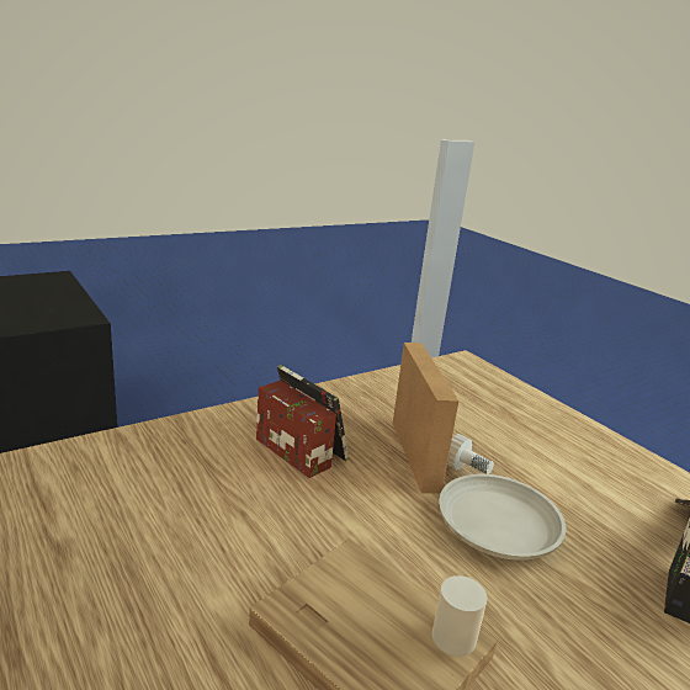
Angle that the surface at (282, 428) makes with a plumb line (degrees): 0
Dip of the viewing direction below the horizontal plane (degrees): 24
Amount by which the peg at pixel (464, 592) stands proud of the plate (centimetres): 6
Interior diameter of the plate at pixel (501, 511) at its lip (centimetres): 14
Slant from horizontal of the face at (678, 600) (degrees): 90
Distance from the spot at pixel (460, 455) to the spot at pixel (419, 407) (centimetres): 10
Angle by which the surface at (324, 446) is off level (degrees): 90
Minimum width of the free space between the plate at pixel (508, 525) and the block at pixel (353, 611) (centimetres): 10
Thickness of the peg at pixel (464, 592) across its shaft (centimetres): 4
